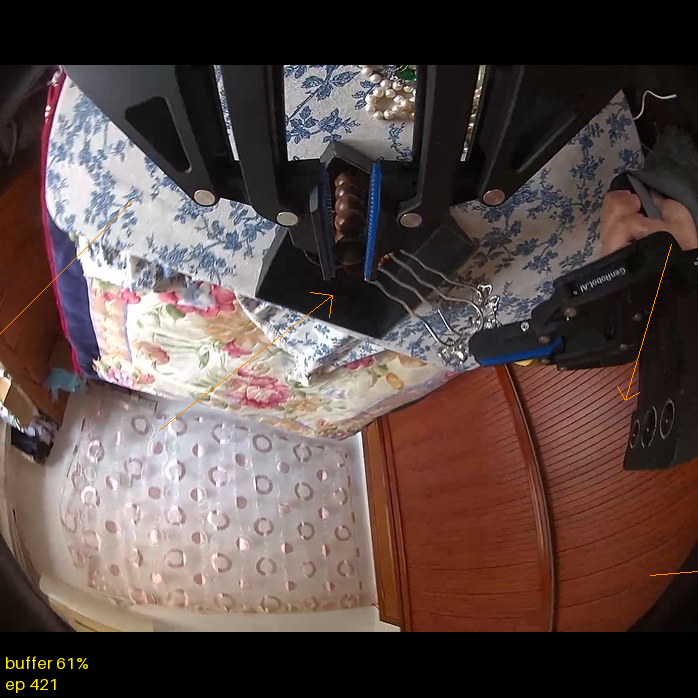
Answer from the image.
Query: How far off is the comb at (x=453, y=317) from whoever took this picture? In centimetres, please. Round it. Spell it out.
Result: Thirty-three centimetres.
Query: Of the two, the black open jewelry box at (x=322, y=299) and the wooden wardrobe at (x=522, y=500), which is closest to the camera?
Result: The black open jewelry box.
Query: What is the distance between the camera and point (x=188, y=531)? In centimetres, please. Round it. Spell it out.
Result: One hundred fifteen centimetres.
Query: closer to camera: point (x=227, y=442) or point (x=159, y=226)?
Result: Point (x=159, y=226).
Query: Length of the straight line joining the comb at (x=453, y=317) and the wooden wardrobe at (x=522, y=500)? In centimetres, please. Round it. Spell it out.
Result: Seventy-six centimetres.
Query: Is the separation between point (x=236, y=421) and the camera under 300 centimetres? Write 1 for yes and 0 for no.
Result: 1
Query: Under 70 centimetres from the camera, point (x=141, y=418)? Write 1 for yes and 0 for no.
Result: 0
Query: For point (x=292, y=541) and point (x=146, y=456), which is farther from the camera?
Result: Point (x=292, y=541).
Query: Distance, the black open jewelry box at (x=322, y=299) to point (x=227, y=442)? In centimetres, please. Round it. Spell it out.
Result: One hundred eighty-seven centimetres.
